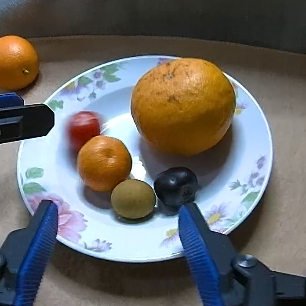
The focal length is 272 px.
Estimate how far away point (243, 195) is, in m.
0.143
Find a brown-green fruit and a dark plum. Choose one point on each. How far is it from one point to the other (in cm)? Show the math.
Brown-green fruit: at (133, 199), depth ≈ 16.2 cm
Dark plum: at (175, 185), depth ≈ 16.1 cm
Gap across the image ≈ 2.8 cm
Depth gap = 16.2 - 16.1 = 0.1 cm
Distance = sqrt(gap across the image^2 + depth gap^2) = sqrt(2.8^2 + 0.1^2) = 2.8 cm
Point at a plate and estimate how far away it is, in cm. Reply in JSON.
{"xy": [47, 165], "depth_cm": 19.6}
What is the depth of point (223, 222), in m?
0.135
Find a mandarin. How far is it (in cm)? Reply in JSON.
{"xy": [104, 162], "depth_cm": 17.4}
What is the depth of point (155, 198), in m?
0.170
